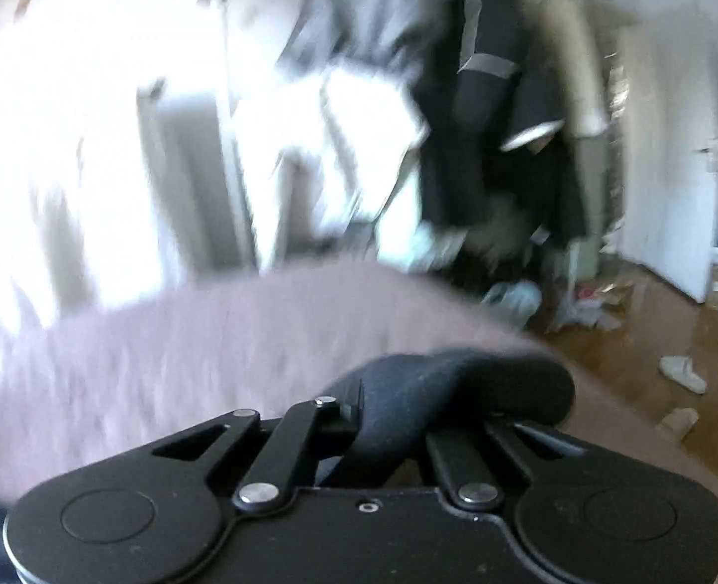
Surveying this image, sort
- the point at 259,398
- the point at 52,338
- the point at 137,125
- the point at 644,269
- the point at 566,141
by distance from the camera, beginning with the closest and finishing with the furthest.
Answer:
the point at 259,398 → the point at 52,338 → the point at 137,125 → the point at 566,141 → the point at 644,269

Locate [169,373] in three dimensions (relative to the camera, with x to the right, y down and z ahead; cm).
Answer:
(-26.1, 11.0, 45.9)

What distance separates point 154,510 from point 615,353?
69.44 inches

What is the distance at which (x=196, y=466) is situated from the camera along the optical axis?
6.1 cm

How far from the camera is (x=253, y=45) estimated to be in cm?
107.2

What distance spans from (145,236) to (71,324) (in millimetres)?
314

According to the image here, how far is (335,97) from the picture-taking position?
3.115 ft

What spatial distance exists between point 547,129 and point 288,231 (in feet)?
2.668

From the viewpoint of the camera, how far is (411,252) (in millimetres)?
1052

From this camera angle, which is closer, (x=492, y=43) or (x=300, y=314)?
(x=300, y=314)

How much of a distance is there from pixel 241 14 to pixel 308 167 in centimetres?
72.2

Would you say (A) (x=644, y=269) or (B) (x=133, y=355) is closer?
(B) (x=133, y=355)

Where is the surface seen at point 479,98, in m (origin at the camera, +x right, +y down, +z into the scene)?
(0.331, -0.538, 0.895)

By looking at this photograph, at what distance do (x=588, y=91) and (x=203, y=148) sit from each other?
1.292m

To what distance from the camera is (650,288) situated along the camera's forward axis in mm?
1905

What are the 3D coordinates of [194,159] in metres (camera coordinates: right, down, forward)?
(-0.524, -0.425, 1.055)

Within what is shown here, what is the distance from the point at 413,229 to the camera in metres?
1.024

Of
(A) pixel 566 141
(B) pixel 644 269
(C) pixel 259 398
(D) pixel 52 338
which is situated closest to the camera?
(C) pixel 259 398

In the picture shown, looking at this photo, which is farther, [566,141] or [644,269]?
[644,269]

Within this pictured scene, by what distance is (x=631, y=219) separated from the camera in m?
2.451

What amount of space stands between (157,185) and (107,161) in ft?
0.555

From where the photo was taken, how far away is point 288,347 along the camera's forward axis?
49.9cm

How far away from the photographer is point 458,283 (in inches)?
53.52
